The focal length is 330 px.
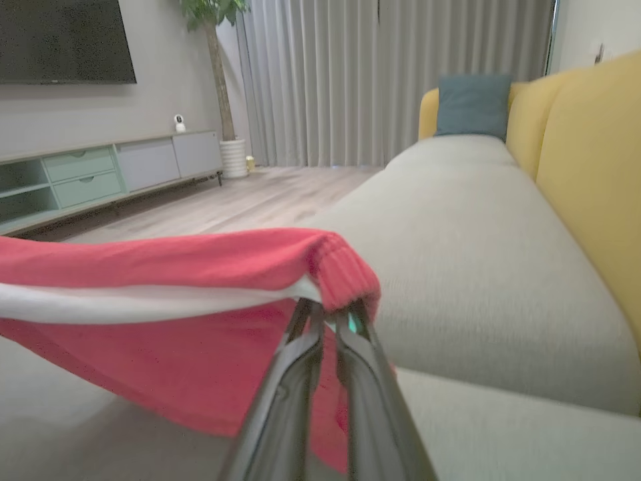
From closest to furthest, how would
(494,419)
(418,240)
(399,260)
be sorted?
(494,419), (399,260), (418,240)

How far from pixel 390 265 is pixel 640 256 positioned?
0.332 m

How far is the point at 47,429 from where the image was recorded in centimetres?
23.1

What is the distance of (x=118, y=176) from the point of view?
221.1cm

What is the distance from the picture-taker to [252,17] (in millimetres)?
3582

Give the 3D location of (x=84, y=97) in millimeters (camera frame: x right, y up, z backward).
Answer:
(-1615, 980, -2310)

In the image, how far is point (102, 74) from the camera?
2332mm

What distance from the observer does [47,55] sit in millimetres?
2009

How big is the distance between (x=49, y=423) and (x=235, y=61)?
160.10 inches

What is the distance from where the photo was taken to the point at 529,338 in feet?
1.173

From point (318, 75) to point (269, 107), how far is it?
0.661m

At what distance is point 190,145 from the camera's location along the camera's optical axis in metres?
2.760

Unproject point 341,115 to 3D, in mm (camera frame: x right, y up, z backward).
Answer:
(222, 1310, -3564)

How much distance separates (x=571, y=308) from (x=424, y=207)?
14.63 inches

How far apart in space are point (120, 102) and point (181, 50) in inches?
33.49

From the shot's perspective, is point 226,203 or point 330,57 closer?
point 226,203

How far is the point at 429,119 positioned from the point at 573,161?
1803mm

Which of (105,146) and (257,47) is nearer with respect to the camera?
(105,146)

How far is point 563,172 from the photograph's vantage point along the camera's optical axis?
83.7 cm

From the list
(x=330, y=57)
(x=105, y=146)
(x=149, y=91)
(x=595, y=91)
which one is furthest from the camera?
(x=330, y=57)

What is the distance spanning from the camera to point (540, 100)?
1.256 metres

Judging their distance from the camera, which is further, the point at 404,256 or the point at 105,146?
the point at 105,146

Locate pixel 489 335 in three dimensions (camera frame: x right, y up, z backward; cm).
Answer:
(19.7, -11.1, -37.1)
